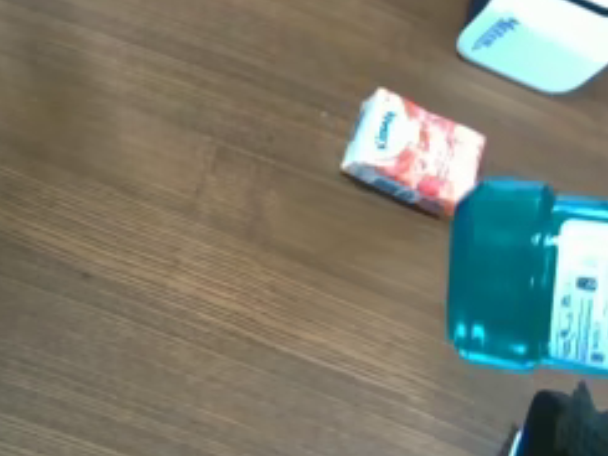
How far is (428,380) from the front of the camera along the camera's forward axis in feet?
1.619

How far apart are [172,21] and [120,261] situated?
0.159 meters

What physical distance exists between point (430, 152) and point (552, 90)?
5.27 inches

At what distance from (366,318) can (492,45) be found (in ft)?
0.665

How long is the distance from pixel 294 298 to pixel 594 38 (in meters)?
0.250

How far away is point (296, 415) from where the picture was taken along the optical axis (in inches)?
17.93

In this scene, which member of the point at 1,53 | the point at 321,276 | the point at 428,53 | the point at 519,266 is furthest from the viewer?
the point at 428,53

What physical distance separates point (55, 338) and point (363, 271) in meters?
0.185

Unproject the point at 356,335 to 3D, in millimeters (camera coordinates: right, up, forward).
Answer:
(26, -60, 483)

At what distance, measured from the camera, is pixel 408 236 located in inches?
20.26

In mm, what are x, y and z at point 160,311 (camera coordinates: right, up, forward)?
(-79, -45, 439)

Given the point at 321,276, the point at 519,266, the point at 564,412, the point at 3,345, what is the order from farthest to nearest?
the point at 321,276 → the point at 3,345 → the point at 519,266 → the point at 564,412

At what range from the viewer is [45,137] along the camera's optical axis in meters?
0.438

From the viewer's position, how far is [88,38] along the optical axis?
0.465 m

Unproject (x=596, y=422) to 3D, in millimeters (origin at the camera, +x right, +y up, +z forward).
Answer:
(29, -20, 94)

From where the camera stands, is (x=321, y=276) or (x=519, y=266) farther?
(x=321, y=276)

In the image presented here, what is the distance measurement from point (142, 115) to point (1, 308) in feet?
0.462

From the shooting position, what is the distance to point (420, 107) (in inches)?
19.90

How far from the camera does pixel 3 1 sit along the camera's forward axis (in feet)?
1.472

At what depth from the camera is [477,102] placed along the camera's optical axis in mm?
566

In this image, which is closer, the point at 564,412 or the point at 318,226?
the point at 564,412

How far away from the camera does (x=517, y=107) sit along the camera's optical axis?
22.72 inches

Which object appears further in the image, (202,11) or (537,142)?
(537,142)
